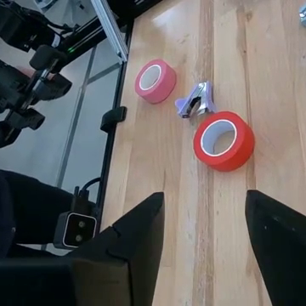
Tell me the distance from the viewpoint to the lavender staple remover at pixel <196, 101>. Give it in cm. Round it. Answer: 34
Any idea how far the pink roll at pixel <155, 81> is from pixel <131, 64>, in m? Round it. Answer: 0.12
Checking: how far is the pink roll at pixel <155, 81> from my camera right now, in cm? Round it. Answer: 40
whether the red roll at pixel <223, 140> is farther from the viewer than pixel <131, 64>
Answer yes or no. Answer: No
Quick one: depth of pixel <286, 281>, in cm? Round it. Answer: 7
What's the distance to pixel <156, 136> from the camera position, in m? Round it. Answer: 0.38
